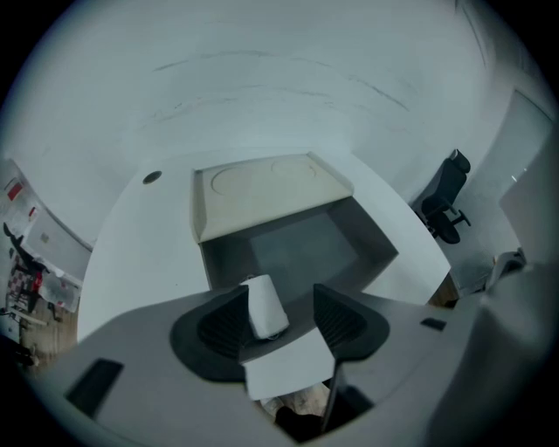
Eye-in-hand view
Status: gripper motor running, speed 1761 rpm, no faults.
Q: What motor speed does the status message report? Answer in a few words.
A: 1761 rpm
Q: Which of pixel (235, 170) or the spot at (265, 306) is the shorter distance from the camera?
A: spot at (265, 306)
Q: Need depth of pixel (268, 180) from the camera. (Unit: m) Digits only.
A: 0.196
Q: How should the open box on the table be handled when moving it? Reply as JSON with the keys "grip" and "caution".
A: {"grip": "hold a side wall gently", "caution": "avoid crushing the thin walls or bending the lid"}
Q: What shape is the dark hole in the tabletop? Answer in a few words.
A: Round or oval.
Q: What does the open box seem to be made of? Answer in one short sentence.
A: It seems to be made of cardboard.
Q: Any idea how far the spot at (265, 306) is from the box at (296, 249), in m? Digits only.
A: 0.100
